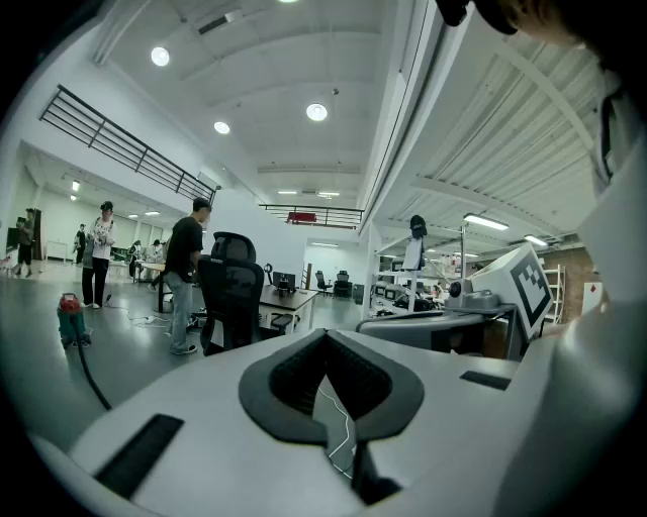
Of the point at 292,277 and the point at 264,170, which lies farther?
the point at 264,170

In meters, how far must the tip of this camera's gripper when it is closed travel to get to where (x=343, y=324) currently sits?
3.476

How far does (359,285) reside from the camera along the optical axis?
701.7 cm

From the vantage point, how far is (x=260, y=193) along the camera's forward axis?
28.156ft

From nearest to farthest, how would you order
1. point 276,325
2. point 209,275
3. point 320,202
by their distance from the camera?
1. point 209,275
2. point 276,325
3. point 320,202

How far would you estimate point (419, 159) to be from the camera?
1428 millimetres

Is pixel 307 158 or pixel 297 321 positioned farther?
pixel 307 158

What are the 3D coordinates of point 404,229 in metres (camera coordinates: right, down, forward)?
(2.275, -0.717, 3.948)

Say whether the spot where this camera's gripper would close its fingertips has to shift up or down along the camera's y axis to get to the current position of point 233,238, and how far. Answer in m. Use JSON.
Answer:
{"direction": "up", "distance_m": 0.149}

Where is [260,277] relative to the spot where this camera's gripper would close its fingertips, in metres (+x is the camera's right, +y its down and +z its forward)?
(-0.349, 0.065, 0.674)

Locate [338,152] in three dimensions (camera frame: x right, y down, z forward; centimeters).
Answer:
(62.8, -441.3, 583.3)

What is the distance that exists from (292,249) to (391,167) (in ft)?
11.594

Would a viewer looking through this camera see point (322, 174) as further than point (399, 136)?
Yes

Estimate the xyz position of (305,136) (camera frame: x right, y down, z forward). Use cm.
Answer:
(-69.7, -467.4, 510.1)

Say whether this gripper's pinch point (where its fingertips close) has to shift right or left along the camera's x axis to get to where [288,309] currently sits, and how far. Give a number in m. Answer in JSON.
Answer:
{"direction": "left", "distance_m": 0.301}

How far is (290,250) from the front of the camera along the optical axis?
4.679 m

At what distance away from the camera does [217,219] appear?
5024 mm

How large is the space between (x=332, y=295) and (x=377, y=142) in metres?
6.269

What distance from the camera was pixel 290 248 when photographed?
468.9 centimetres

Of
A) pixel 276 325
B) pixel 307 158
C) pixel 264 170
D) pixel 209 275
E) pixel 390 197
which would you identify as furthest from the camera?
pixel 264 170

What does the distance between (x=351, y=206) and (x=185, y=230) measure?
879.0cm

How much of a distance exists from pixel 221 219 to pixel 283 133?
13.496 feet

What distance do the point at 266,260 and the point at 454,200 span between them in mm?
5085

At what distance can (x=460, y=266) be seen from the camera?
137.0 centimetres

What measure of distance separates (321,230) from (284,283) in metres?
4.875

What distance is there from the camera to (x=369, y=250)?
352.2cm

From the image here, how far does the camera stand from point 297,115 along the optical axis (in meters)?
4.110
